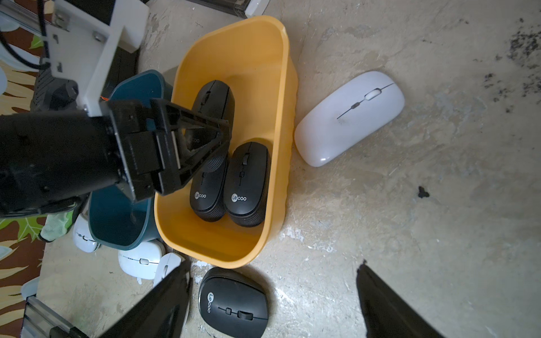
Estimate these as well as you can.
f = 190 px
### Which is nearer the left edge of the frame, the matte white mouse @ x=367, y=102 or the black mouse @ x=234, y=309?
the black mouse

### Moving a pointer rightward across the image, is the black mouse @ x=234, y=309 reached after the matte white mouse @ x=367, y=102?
no

